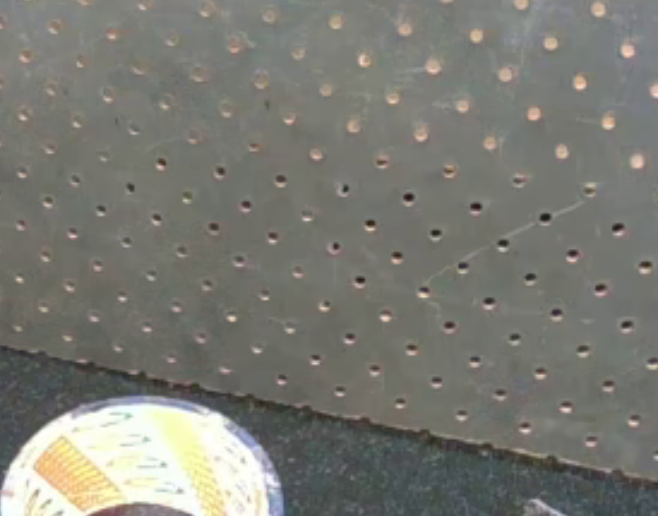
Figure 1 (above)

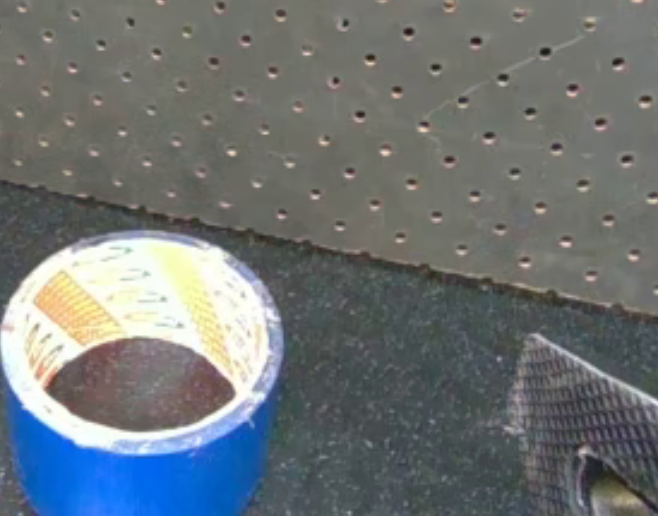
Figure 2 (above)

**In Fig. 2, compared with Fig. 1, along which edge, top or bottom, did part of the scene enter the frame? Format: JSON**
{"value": "bottom"}

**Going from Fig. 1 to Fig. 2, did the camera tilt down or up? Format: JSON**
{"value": "down"}

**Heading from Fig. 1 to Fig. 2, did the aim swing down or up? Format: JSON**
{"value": "down"}

